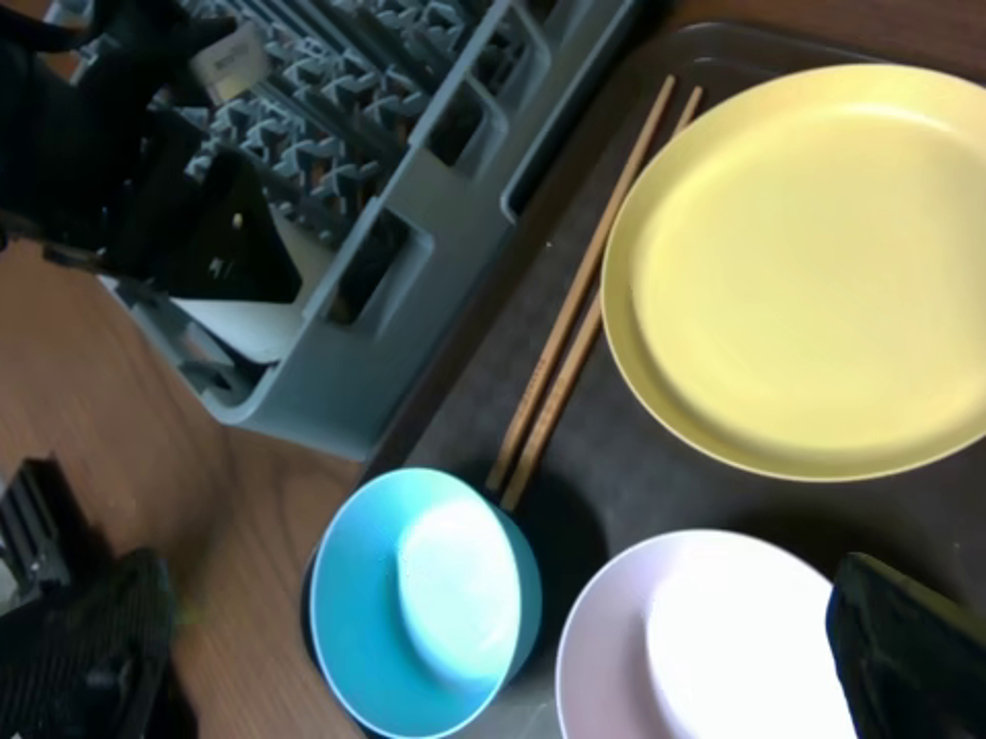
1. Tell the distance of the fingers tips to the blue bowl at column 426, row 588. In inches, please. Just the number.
10.8
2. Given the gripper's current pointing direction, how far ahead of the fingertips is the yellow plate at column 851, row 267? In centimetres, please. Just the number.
21.0
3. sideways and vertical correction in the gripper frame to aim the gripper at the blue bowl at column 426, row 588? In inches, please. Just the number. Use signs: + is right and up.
[-1.4, -7.2]
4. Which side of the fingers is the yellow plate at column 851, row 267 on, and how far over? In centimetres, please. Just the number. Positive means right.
15.5
